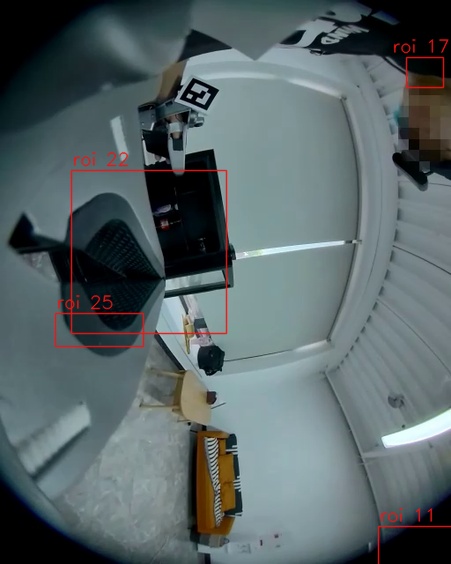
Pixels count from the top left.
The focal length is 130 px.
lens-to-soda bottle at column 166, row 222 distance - 63.0 cm.
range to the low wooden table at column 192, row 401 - 104.5 cm.
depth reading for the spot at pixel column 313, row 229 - 114.4 cm.
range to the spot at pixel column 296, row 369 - 195.6 cm.
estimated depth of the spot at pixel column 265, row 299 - 146.6 cm.
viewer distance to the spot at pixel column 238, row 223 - 111.9 cm.
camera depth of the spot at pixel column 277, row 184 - 96.3 cm.
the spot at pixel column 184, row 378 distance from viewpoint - 106.6 cm.
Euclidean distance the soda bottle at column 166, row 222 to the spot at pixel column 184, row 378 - 131.0 cm.
